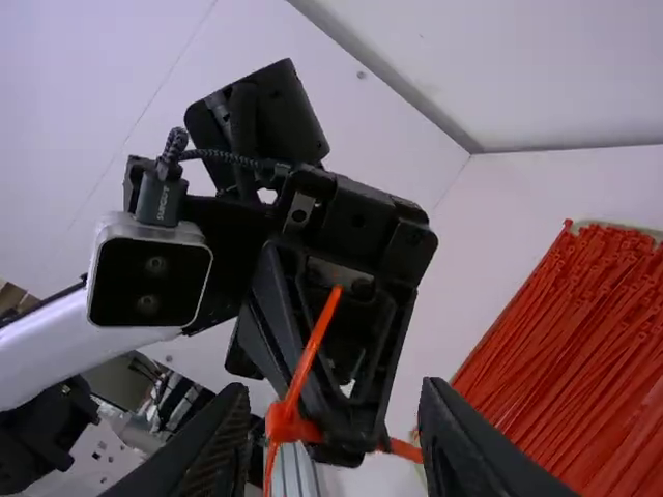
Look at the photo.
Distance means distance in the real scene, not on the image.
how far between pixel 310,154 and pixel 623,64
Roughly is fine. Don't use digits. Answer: seventeen inches
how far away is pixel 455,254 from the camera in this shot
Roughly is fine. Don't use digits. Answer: twenty-nine inches
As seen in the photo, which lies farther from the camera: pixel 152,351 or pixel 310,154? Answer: pixel 152,351
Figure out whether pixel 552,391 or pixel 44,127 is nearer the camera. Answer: pixel 552,391
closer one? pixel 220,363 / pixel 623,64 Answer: pixel 623,64
